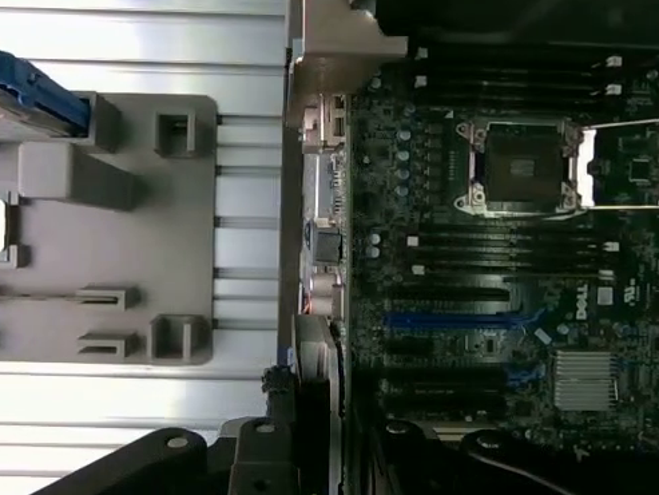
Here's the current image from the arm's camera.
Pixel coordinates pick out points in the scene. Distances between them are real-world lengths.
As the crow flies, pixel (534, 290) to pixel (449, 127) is 13.9 cm.
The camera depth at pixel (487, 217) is 40.4 cm.
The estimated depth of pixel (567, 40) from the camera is 39.7 cm.
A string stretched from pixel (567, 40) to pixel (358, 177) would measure 18.4 cm.
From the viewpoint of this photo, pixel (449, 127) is 40.0 cm away.
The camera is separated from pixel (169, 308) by 39.8 cm.
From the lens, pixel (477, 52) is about 40.0 cm away.
